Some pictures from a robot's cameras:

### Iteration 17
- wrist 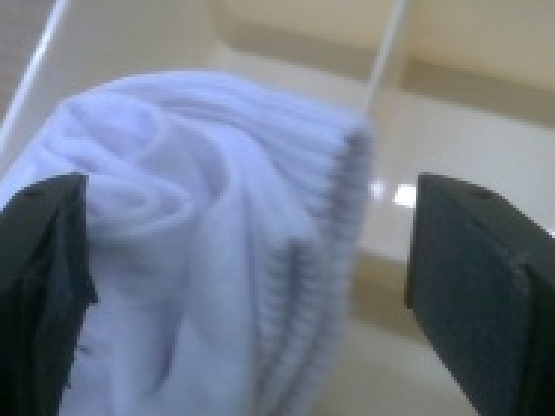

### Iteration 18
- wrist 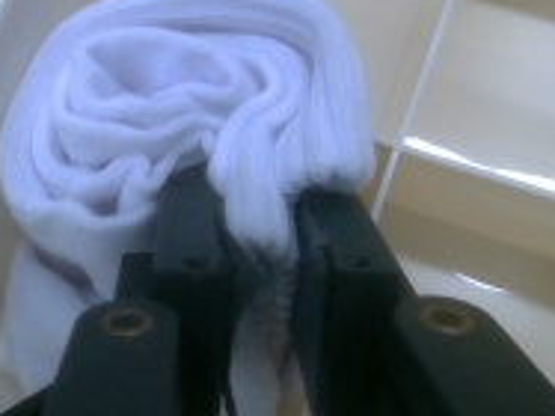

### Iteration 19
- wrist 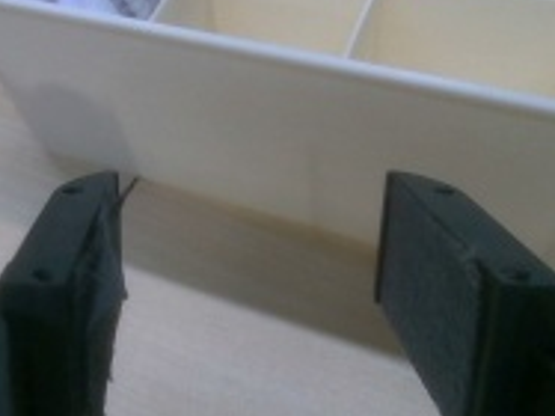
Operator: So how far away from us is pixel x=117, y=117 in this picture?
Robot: about 0.184 meters
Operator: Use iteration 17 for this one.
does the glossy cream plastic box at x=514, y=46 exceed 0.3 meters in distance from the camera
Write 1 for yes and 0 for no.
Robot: 0
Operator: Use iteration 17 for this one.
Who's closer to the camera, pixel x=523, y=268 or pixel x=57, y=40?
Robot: pixel x=523, y=268
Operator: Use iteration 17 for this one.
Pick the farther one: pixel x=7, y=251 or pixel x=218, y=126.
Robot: pixel x=218, y=126
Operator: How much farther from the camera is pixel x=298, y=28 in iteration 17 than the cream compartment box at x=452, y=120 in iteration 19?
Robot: 0.059 meters
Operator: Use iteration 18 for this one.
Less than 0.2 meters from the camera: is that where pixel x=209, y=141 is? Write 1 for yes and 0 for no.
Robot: 1
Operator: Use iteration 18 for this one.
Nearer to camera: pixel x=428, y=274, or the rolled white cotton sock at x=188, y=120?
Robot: the rolled white cotton sock at x=188, y=120
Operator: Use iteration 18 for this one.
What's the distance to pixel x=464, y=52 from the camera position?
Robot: about 0.164 meters
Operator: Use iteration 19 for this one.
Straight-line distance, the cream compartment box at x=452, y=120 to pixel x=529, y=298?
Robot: about 0.069 meters
